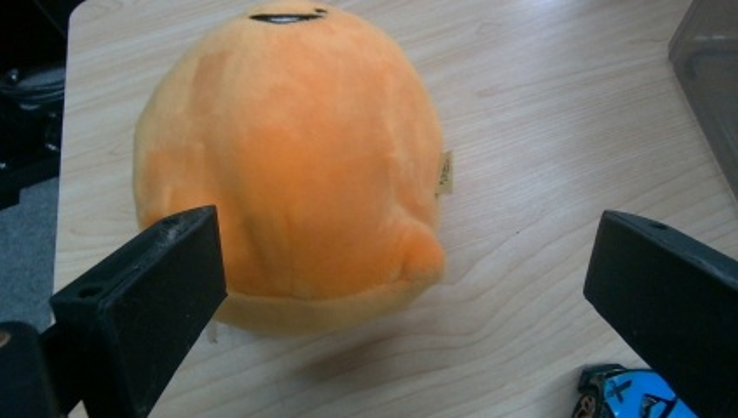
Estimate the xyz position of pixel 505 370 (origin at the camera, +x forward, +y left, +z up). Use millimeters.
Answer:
(167, -61, -71)

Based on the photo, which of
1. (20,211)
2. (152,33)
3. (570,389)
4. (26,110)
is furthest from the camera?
(26,110)

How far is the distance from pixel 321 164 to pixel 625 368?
0.15 meters

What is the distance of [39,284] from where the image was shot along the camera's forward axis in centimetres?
97.6

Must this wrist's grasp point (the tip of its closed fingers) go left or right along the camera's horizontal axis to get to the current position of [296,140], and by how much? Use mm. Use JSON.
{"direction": "left", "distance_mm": 33}

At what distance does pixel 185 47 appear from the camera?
0.30 meters

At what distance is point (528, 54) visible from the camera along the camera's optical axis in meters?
0.26

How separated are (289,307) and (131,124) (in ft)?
0.69

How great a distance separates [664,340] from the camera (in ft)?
0.23

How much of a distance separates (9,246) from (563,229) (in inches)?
54.71

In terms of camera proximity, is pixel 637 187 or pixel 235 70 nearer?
pixel 235 70

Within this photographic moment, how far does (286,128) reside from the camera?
120 mm

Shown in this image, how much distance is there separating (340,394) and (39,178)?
1.41 m

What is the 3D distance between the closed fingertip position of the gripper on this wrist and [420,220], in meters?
0.03

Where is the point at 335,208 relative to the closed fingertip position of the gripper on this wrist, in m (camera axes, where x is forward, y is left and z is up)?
(0.001, 0.020, 0.008)

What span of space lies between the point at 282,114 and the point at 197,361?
5.15 inches

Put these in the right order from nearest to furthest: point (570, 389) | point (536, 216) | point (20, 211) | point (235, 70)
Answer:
point (235, 70), point (570, 389), point (536, 216), point (20, 211)

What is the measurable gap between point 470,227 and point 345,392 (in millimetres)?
103

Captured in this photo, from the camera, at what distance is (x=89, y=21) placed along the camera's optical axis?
0.33 metres

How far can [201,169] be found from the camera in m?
0.12

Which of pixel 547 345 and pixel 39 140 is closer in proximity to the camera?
pixel 547 345

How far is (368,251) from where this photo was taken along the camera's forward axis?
129mm

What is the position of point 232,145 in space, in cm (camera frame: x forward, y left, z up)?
(12.1, 4.4, 2.1)

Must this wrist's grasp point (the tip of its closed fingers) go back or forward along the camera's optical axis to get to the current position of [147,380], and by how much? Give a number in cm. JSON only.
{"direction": "back", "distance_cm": 5.2}

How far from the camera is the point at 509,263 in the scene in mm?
190

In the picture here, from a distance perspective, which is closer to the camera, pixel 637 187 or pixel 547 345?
pixel 547 345

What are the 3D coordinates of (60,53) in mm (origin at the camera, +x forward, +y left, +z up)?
(1248, 1028, 520)
